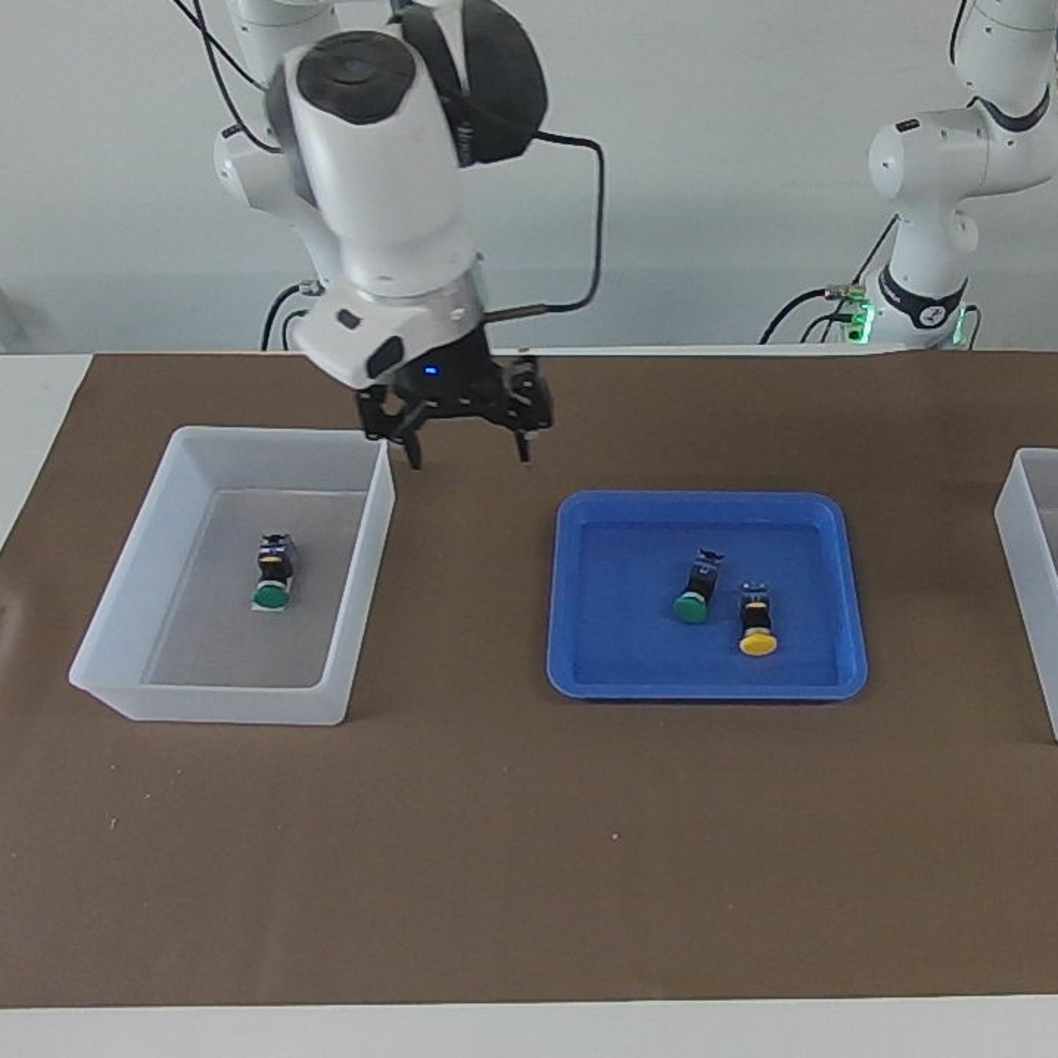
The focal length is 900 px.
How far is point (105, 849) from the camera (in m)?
0.84
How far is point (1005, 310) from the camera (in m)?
2.04
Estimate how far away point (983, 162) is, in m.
1.12
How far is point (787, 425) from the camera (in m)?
1.18
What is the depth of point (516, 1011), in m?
0.77
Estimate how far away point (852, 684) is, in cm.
93.7
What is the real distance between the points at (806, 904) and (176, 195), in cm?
168.1
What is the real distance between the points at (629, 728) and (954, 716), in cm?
33.8
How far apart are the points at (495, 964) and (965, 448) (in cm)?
80.4
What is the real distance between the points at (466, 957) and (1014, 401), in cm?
93.8
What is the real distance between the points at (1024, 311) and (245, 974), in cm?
194.4
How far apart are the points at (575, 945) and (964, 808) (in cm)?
39.4
